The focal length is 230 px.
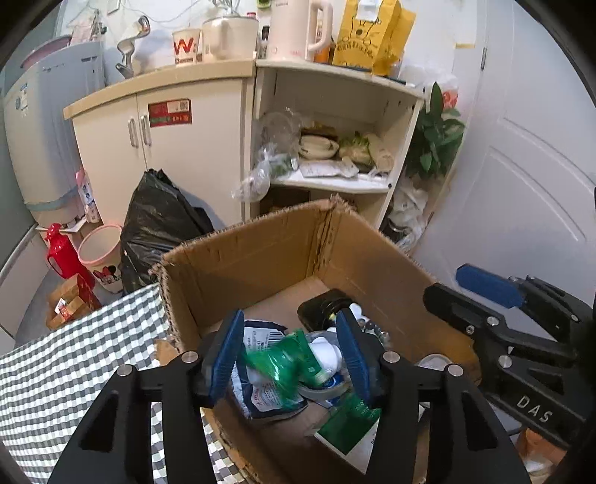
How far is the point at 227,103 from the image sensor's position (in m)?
0.48

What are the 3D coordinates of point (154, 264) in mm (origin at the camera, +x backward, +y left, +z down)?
(-630, 422, 26)

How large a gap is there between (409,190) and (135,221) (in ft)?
3.44

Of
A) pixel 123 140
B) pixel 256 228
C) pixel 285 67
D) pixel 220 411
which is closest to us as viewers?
pixel 220 411

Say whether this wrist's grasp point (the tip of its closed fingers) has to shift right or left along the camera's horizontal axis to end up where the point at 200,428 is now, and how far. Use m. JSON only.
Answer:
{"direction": "left", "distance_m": 0.025}

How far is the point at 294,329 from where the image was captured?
30.6cm

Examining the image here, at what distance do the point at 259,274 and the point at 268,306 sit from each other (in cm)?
6.5

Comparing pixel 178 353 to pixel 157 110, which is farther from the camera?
pixel 157 110

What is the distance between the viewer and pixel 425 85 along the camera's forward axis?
550 mm

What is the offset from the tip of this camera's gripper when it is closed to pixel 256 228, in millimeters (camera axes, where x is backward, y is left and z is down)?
(-107, 34, -63)

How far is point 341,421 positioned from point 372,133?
96.2 cm

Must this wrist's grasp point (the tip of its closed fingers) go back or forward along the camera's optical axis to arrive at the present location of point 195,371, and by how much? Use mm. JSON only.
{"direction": "back", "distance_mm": 59}

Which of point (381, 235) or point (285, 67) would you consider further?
point (285, 67)

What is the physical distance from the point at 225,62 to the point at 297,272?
20.44 inches

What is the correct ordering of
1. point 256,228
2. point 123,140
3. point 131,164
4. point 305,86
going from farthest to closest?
1. point 305,86
2. point 131,164
3. point 123,140
4. point 256,228

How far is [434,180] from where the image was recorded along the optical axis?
2.744 ft

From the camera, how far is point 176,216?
1.967 ft

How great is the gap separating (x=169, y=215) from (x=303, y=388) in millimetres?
585

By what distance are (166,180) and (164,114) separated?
8.46 inches

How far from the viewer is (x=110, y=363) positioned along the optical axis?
0.19m

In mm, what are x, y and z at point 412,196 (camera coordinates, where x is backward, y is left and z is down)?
(-848, -518, -252)

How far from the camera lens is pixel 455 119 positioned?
0.53 metres

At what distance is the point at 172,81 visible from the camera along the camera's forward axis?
41.1cm

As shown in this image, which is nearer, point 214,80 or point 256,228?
point 256,228

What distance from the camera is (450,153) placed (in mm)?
626

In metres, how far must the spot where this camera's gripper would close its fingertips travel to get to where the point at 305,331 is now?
0.19

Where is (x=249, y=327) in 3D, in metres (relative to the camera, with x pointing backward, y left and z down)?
(-0.233, 0.042, 0.076)
